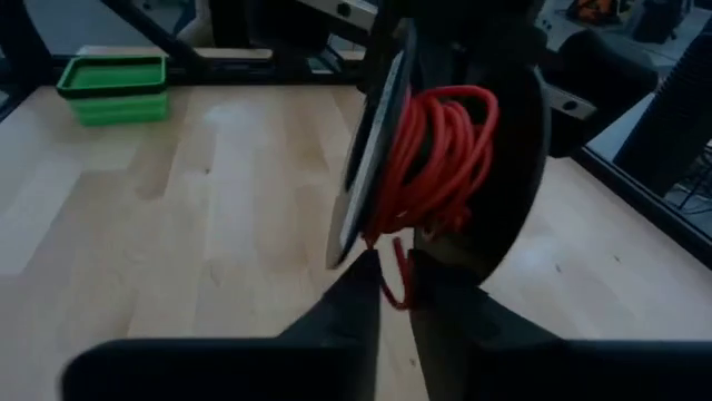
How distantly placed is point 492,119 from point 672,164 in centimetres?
102.9

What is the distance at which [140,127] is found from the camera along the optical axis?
455mm

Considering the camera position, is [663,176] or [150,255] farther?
[663,176]

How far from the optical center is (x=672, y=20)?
4.37m

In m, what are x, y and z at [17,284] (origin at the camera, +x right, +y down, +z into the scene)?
(-0.254, 0.061, 0.265)

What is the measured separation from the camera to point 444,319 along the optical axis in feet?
0.23

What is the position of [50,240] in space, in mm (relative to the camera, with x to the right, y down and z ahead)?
(-260, 32, 300)

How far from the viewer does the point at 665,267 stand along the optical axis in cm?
35.2

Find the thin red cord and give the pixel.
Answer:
(405, 282)

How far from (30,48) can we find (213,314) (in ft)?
1.65

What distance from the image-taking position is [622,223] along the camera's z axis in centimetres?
40.2

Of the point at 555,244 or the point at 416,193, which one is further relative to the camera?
the point at 555,244

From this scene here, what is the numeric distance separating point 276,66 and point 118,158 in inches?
11.86

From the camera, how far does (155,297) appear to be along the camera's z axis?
0.27 metres

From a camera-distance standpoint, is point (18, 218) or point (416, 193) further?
point (18, 218)

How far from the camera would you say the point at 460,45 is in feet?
0.52

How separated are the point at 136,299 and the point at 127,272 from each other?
0.098ft

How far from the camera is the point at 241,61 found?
60.7 centimetres
